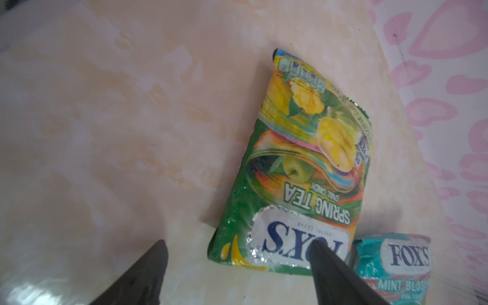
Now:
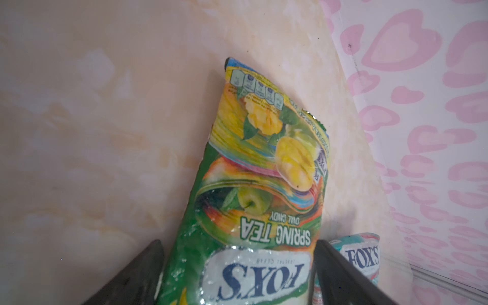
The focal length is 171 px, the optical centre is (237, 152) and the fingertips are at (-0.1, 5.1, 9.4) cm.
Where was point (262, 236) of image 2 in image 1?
[303, 202]
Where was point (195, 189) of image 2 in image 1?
[247, 155]
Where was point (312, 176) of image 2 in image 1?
[353, 159]
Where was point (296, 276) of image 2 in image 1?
[335, 252]
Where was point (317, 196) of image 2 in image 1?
[358, 180]
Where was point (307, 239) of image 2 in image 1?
[346, 218]
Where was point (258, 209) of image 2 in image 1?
[300, 178]
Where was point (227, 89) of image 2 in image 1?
[275, 74]
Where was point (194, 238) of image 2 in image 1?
[245, 195]
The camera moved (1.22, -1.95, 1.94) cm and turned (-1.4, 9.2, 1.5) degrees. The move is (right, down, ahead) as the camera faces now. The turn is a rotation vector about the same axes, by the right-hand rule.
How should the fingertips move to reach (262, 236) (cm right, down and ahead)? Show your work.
In image 1: (303, 202)
Lens distortion: small
Without the rotation = (303, 202) rotated by (1.4, -9.2, -1.5) degrees = (274, 194)
Disparity in y = 194 - 236 = -42 px
Pixels from centre = 194 - 152 = 42 px
Depth = (focal length * move down - pixels from centre * move ahead) / disparity = (171 * (-1.95) - 42 * 1.94) / (-42) = (-333.45 - 81.48) / (-42) = -414.93 / (-42) = 9.9 cm
Right of the camera: about 1.4 cm
Down from the camera: about 4.5 cm
From the fingertips = (right, down, depth) - fingertips = (1.4, 4.5, 9.9) - (-0.1, 5.1, 9.4) = (1.5, -0.6, 0.5) cm
Between the fingers? maybe
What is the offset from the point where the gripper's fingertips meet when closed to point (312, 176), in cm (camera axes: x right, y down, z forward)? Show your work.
In image 1: (353, 159)
Lens distortion: small
Without the rotation = (353, 159) rotated by (1.4, -9.2, -1.5) degrees = (317, 152)
Disparity in y = 152 - 176 = -24 px
Pixels from centre = 152 - 152 = 0 px
Depth = (focal length * move down - pixels from centre * move ahead) / disparity = (171 * (-1.95) - 0 * 1.94) / (-24) = (-333.45 - 0) / (-24) = -333.45 / (-24) = 13.9 cm
Right of the camera = (x - centre x) * depth / focal length = (312 - 237) * 13.9 / 171 = 6.1 cm
Down from the camera = (y - centre y) * depth / focal length = (176 - 152) * 13.9 / 171 = 2.0 cm
From the fingertips = (right, down, depth) - fingertips = (6.1, 2.0, 13.9) - (-0.1, 5.1, 9.4) = (6.2, -3.1, 4.5) cm
Between the fingers? no
